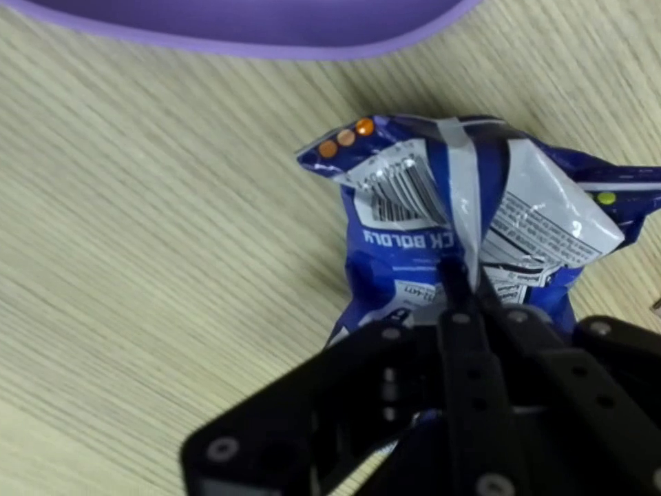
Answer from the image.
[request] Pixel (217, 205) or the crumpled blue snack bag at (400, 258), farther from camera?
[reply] pixel (217, 205)
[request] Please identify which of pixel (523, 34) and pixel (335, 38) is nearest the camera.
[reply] pixel (335, 38)
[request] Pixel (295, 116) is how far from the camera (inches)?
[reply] 7.3 inches
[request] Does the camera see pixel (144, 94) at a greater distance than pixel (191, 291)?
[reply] no
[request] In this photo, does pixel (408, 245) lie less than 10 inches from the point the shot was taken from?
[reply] yes
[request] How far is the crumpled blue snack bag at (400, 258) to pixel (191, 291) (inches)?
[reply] 4.0 inches
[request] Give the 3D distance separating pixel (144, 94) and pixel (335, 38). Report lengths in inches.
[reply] 2.9 inches
